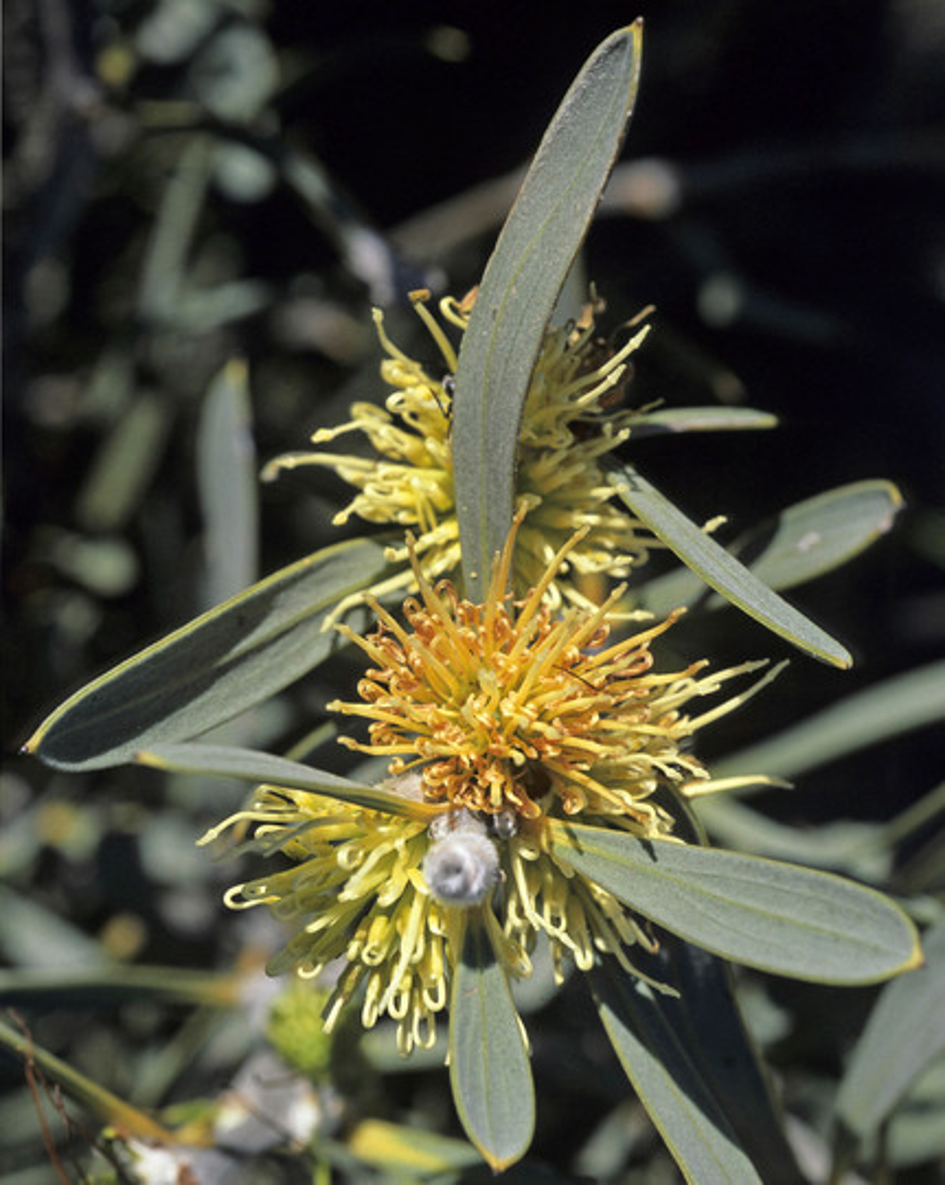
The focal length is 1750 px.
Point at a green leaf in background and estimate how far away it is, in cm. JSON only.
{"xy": [529, 295], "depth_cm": 22.5}
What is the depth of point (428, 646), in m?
0.237
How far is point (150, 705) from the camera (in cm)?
23.3
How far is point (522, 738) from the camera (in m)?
0.236
